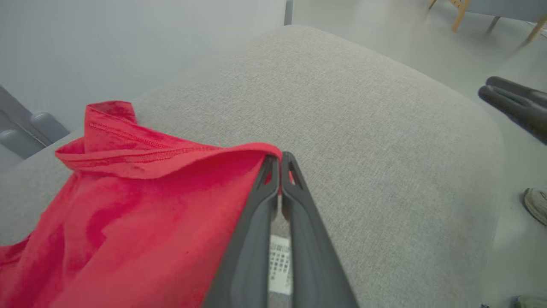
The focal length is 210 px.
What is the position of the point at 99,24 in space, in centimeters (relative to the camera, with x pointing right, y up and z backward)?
(-38.9, 27.5, -44.7)

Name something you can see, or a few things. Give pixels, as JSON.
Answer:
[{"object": "garment", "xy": [128, 205]}, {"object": "shoe", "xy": [536, 205]}]

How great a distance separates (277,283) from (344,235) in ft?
0.255

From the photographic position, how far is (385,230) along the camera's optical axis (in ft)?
0.687

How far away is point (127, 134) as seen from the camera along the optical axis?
220mm

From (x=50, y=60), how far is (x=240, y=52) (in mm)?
407

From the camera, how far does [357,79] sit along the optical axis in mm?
353

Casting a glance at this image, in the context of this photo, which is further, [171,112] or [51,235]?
[171,112]

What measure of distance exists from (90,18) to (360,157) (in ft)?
1.987

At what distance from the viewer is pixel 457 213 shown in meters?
0.236

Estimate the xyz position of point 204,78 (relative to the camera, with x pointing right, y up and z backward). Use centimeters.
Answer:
(-11.5, 11.4, -34.4)

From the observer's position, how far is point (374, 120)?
297 millimetres

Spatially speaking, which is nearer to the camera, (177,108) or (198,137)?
(198,137)

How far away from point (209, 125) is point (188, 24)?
0.511 m

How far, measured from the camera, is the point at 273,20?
0.900 m

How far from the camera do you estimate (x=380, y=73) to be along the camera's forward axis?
0.376 metres

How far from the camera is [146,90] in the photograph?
62.0 cm

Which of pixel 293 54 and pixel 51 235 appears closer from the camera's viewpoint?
pixel 51 235
